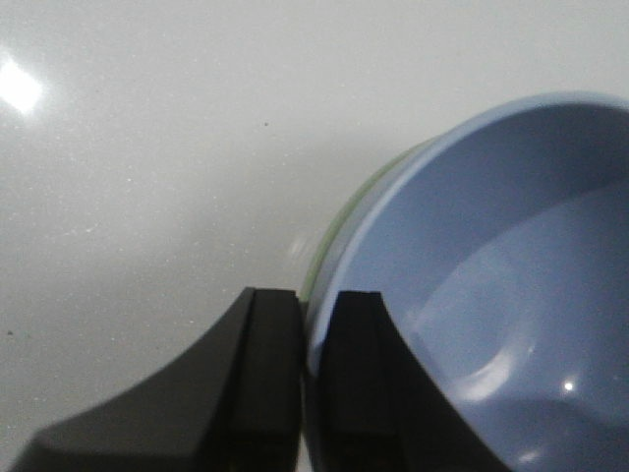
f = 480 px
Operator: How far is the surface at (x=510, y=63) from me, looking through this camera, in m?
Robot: Seen from the camera, the surface at (x=510, y=63) lies at a depth of 0.212 m.
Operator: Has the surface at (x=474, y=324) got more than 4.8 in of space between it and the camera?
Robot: Yes
